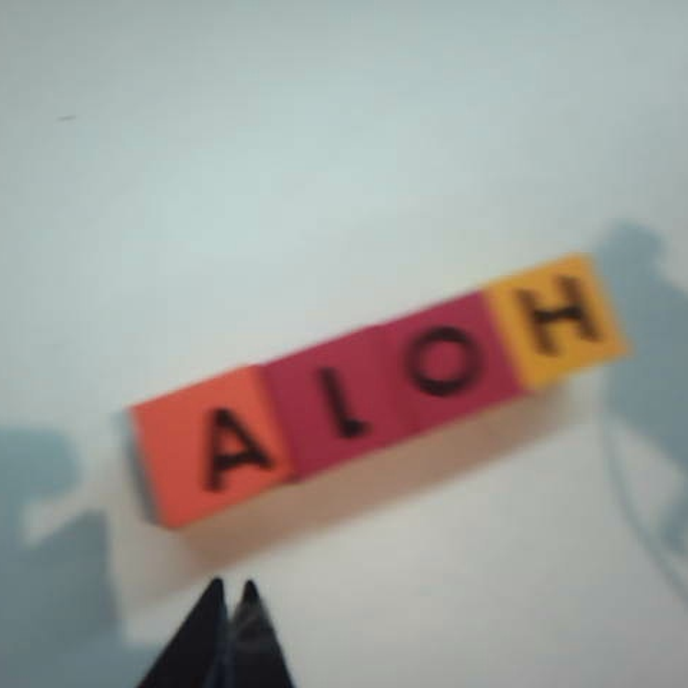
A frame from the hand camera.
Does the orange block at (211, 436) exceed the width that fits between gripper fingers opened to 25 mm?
yes
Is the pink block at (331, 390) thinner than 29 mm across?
no
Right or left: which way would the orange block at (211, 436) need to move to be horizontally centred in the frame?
right
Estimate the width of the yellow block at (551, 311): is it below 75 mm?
yes
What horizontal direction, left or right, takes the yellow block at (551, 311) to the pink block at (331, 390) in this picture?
left
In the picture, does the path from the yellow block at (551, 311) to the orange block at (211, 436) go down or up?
down
